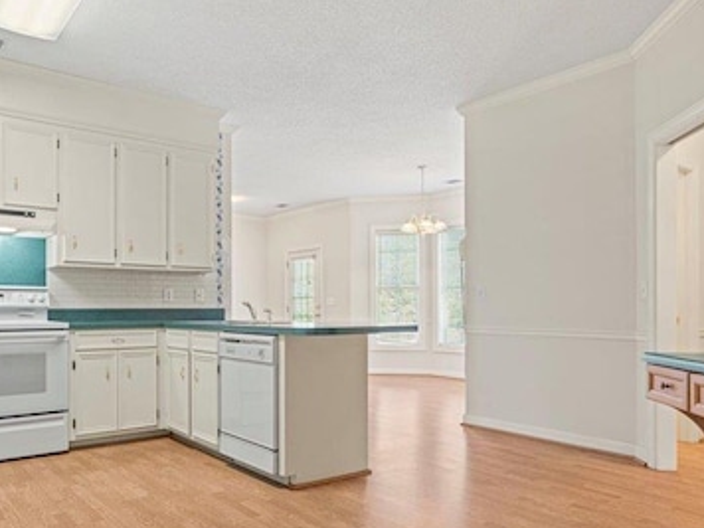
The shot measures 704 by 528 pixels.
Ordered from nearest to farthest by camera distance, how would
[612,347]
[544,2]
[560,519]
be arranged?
[560,519]
[544,2]
[612,347]

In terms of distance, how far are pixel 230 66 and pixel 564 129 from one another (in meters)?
2.64

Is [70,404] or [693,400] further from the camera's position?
[70,404]

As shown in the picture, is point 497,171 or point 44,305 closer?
point 44,305

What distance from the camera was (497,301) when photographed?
5.44 meters

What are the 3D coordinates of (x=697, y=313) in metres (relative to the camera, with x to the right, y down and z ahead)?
(2.64, 0.40, 5.04)

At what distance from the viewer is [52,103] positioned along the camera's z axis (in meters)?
4.53

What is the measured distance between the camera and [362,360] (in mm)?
3830

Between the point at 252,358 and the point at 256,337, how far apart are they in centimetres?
15

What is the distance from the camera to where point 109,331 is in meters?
4.45

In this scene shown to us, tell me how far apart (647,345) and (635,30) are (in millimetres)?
2100

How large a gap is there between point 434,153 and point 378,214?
9.14ft

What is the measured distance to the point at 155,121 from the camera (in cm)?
512

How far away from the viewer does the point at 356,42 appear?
4.32 m

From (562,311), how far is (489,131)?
68.6 inches

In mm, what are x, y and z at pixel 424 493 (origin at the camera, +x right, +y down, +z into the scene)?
(397, 1308, 3430)

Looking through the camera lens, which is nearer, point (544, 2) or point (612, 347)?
point (544, 2)

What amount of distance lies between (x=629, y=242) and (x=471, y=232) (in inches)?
56.3

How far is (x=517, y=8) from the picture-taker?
13.0 ft

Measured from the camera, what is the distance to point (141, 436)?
15.0 feet

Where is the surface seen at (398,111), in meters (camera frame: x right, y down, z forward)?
(0.40, -1.42, 5.91)

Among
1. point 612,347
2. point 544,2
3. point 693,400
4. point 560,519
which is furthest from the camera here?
point 612,347

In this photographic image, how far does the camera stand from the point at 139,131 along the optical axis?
4999 mm
